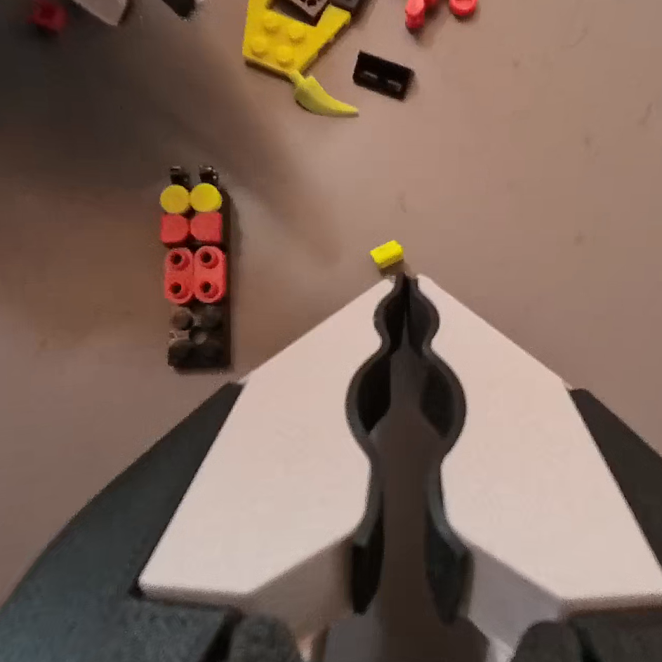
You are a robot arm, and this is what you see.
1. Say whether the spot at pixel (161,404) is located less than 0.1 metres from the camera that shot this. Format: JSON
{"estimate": false}
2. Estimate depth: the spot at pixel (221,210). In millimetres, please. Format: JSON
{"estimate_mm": 164}
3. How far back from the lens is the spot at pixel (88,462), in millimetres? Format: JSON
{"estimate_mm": 165}
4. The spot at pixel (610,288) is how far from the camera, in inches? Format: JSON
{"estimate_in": 5.8}
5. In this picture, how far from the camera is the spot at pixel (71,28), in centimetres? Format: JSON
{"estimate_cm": 18.2}
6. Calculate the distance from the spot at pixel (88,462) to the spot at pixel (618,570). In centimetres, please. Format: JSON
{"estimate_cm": 14.2}
